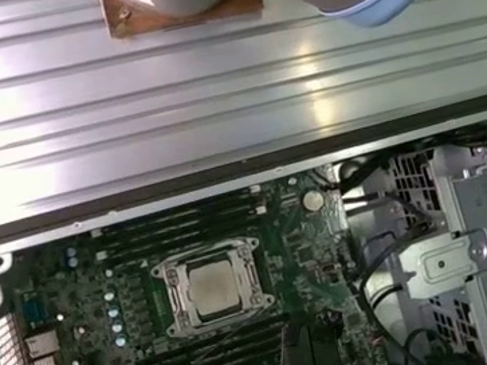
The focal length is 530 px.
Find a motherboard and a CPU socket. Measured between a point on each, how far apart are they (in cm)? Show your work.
Motherboard: pixel (142, 305), depth ≈ 48.1 cm
CPU socket: pixel (215, 289), depth ≈ 49.3 cm
Offset in the image plane ≈ 6.6 cm
Depth offset = 49.3 - 48.1 = 1.2 cm
Straight-line distance = √(offset in the image plane² + depth offset²) = √(6.6² + 1.2²) = 6.7 cm
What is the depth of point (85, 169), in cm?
51.3
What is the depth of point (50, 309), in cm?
46.9
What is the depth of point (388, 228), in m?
0.56
